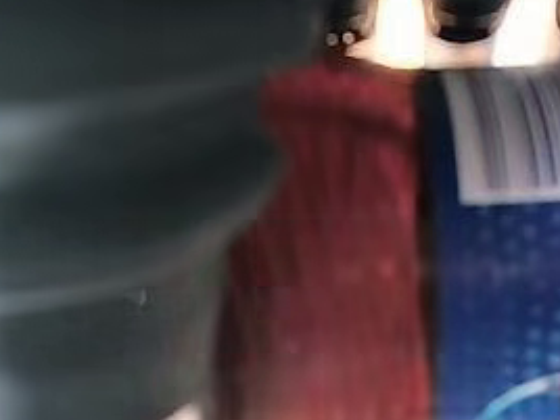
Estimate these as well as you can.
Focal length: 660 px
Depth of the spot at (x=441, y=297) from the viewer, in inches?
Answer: Roughly 3.2in.
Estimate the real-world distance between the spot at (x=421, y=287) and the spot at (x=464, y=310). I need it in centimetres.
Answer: Roughly 0.6cm.
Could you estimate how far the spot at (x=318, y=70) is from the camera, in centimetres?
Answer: Roughly 8.6cm.
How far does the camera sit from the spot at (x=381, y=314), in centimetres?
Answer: Roughly 8.2cm.
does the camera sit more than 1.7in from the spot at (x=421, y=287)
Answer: Yes.
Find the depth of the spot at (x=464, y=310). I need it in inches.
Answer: Roughly 3.2in.
